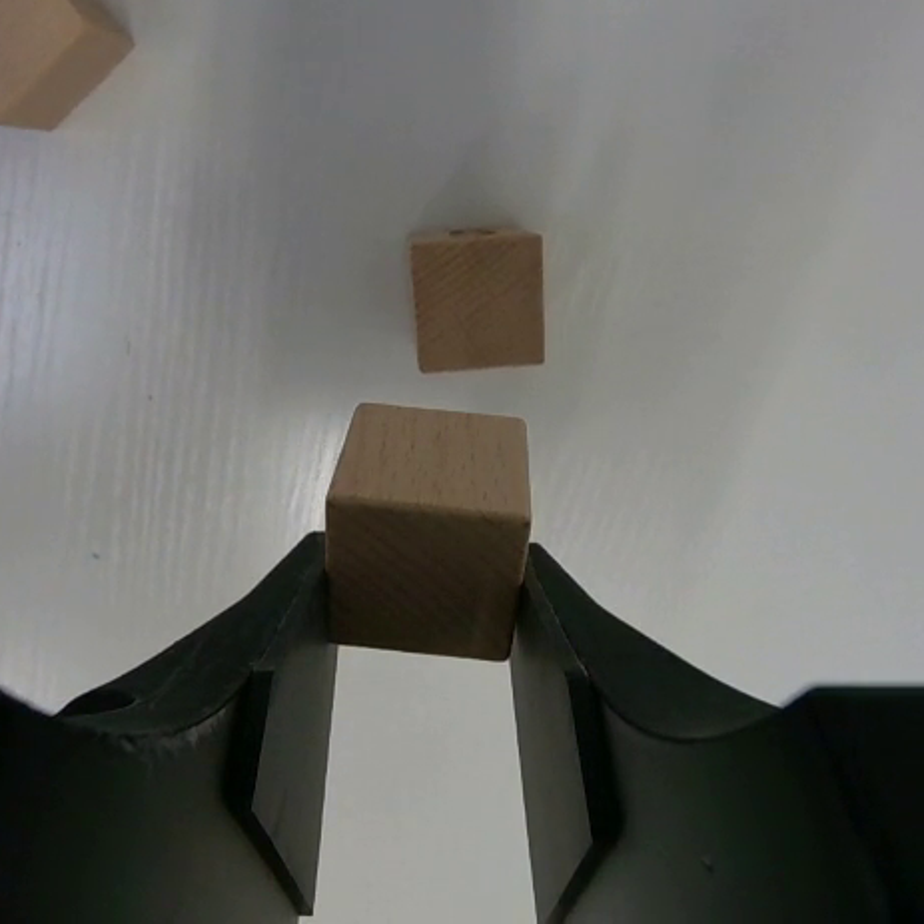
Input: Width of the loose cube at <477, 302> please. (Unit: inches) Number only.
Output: 1.1
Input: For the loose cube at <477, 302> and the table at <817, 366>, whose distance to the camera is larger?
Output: table
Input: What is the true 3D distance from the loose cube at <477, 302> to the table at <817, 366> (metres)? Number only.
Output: 0.106
